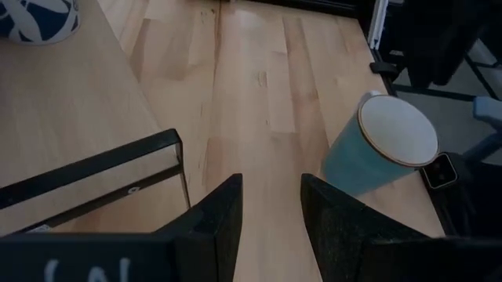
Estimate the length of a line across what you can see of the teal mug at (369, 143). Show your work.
Real span: about 8.3 cm
Edge pixels: (345, 128), (413, 171)
Apparent span = sqrt((413 - 345)^2 + (171 - 128)^2) = 80 px
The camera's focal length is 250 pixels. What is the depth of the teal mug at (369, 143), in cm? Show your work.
Depth = focal length * real span / apparent span = 250 * 8.3 / 80 = 25.9 cm
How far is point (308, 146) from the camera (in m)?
0.393
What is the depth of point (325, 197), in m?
0.081
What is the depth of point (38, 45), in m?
0.210
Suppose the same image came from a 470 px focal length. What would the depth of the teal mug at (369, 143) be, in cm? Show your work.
Depth = focal length * real span / apparent span = 470 * 8.3 / 80 = 48.8 cm
